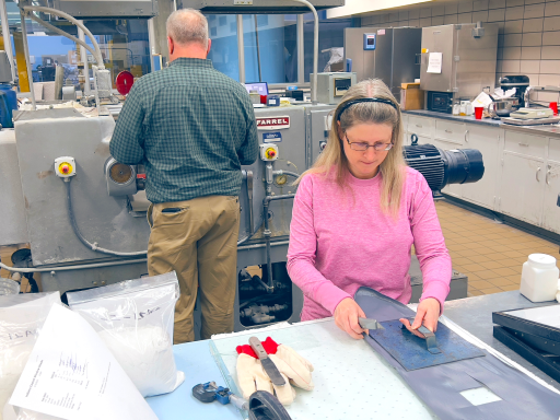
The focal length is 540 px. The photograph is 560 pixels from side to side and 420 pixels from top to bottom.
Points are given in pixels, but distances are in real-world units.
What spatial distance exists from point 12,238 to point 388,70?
4.82 metres

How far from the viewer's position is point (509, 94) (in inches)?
197

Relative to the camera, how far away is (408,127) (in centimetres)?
597

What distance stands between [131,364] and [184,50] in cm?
152

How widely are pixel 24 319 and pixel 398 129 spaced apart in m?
1.07

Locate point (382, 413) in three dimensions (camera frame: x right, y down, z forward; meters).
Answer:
(0.18, 0.37, 0.97)

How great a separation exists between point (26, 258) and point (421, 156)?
1.91 meters

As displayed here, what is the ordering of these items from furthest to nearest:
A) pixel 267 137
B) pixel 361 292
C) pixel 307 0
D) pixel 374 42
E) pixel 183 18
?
1. pixel 374 42
2. pixel 307 0
3. pixel 267 137
4. pixel 183 18
5. pixel 361 292

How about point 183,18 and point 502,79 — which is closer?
point 183,18

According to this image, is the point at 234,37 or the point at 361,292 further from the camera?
the point at 234,37

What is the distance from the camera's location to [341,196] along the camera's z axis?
156 centimetres

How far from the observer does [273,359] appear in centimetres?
108

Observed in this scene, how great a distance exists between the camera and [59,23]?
4.53 m

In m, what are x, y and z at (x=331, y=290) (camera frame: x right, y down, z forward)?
(0.13, 0.20, 1.38)

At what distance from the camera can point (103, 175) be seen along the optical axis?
2.34 m

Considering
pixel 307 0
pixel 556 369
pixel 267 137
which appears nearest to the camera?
pixel 556 369

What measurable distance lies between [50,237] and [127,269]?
0.37 m

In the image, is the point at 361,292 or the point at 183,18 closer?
the point at 361,292

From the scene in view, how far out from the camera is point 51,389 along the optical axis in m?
0.75

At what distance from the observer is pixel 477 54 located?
5.31 metres

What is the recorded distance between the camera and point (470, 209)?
5.30m

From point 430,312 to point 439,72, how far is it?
4680 mm

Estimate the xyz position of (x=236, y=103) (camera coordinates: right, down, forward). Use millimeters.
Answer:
(-176, -434, 2206)
